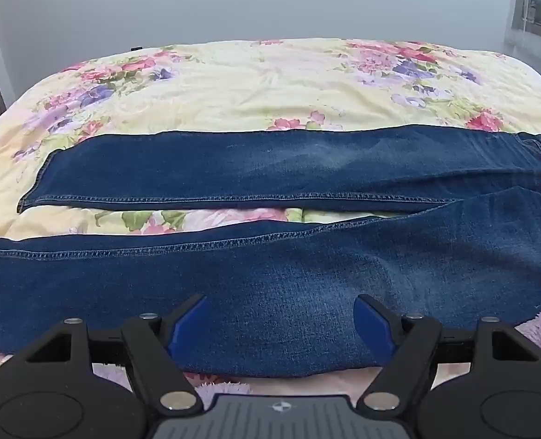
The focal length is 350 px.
### Can you tell how far the dark blue denim pants at [279, 261] is from the camera (centimetres)?
Approx. 37.0 cm

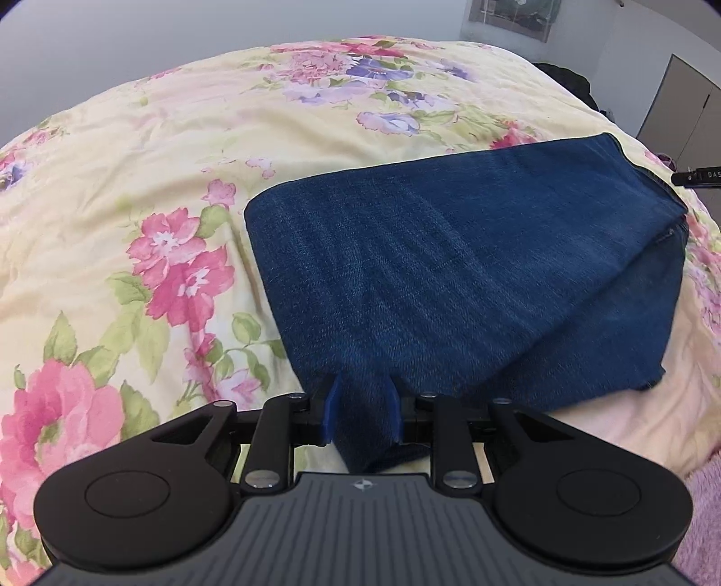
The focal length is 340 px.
### Can you tell how far the floral bedspread at [134, 180] is from the camera (centimetres)?
Approx. 27.1 cm

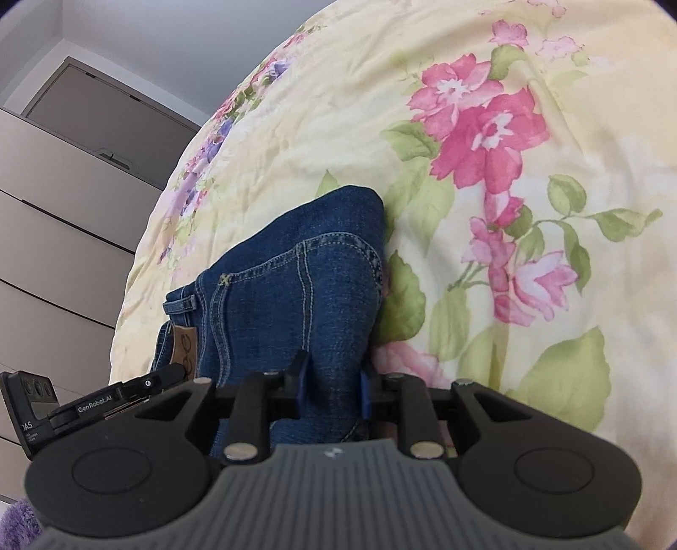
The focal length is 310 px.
### Can you tell how far the bedspread at [508, 127] is from the camera (centimetres)?
Approx. 13.5 cm

